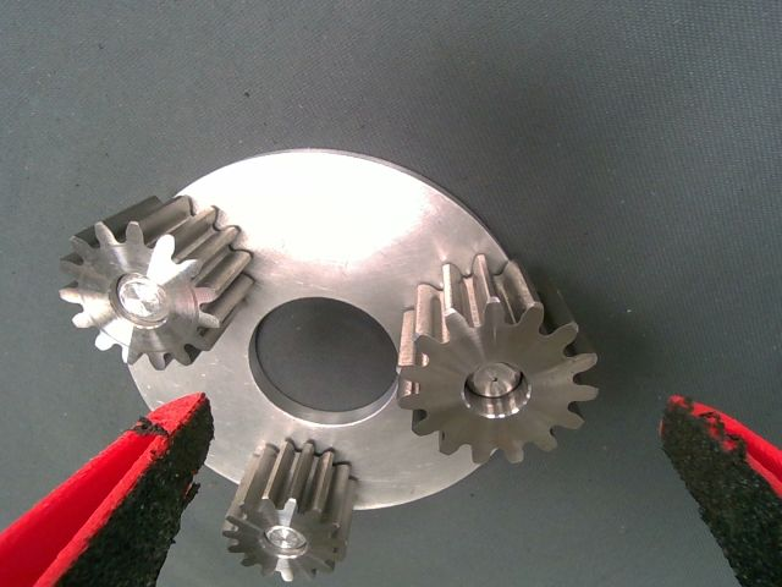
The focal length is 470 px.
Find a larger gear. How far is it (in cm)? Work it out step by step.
Pixel: (486, 382)
Edges: (417, 299), (554, 437)
Size in the image = √((554 - 417)² + (437 - 299)²) = 194 px
True size ≈ 5.2 cm
Distance from the camera = focal length · true size / size in the image = 470 · 5.2 / 194 = 12.6 cm
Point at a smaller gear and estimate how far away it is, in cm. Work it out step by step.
Pixel: (288, 514)
Edges: (233, 501), (350, 519)
Size in the image = √((350 - 233)² + (519 - 501)²) = 118 px
True size ≈ 4.0 cm
Distance from the camera = focal length · true size / size in the image = 470 · 4.0 / 118 = 15.9 cm
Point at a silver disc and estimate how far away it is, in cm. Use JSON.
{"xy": [343, 226], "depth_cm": 13.6}
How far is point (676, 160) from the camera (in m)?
0.13
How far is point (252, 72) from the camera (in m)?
0.13
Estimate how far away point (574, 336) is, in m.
0.12
